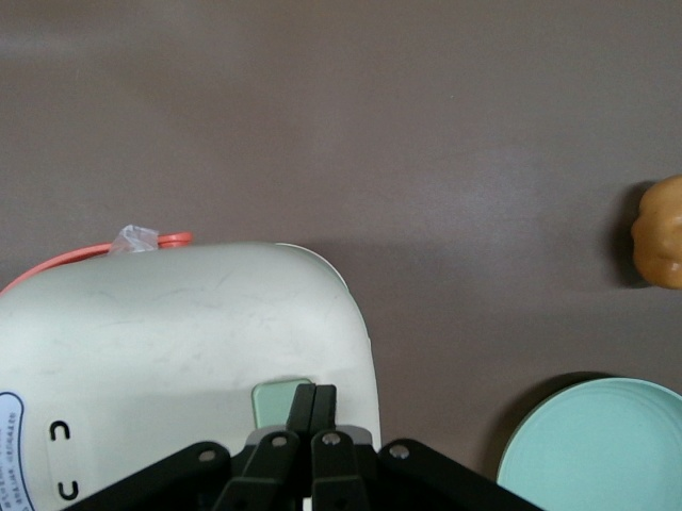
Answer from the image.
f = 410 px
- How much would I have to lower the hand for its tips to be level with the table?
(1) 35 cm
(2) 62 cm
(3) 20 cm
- (3) 20 cm
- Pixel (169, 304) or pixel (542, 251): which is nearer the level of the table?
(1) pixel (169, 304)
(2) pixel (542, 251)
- (2) pixel (542, 251)
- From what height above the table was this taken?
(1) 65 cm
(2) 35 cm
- (2) 35 cm
